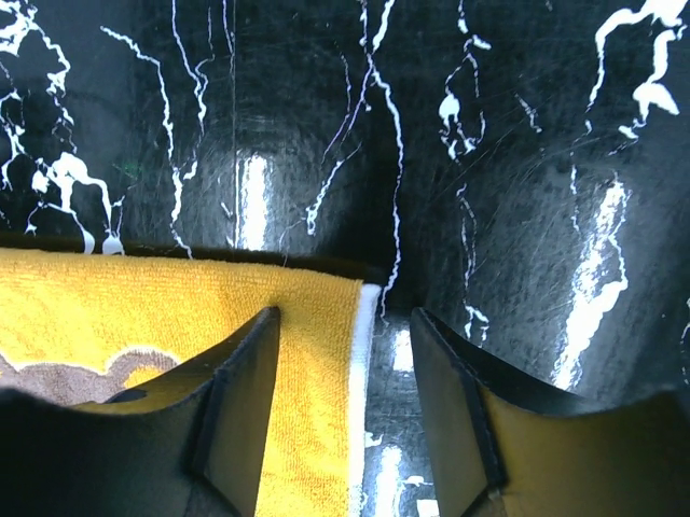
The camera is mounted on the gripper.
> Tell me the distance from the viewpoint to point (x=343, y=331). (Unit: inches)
5.8 inches
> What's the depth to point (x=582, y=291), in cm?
14.1 centimetres
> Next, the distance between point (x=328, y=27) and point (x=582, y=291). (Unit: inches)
4.6 inches
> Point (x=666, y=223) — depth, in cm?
13.0 centimetres
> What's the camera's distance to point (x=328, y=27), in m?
0.125 metres
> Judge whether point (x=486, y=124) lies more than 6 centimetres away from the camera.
yes
